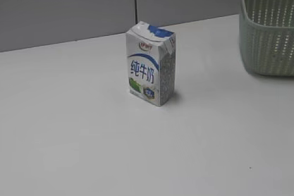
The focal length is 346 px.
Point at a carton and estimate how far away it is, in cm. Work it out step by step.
Position in the image: (150, 63)
Edges: (150, 25), (150, 103)
Span in the image = 103 - 25 = 78 px
True span ≈ 10.7 cm
Distance = focal length × true span / span in the image = 346 × 10.7 / 78 = 47.5 cm
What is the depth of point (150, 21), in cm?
67.6
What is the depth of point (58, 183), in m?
0.427
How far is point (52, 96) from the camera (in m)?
0.549
